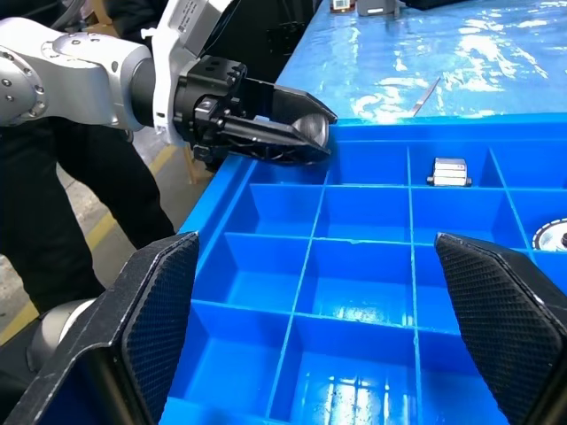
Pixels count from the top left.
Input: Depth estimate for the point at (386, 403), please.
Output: 0.159 m
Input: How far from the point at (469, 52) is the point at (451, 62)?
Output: 0.043 m
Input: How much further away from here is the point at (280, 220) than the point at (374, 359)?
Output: 0.081 m
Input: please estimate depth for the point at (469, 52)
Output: 0.466 m
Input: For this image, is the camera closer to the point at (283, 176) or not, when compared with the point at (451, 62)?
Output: yes
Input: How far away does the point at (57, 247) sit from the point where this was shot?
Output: 0.704 m
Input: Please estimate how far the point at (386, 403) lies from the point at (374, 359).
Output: 0.020 m
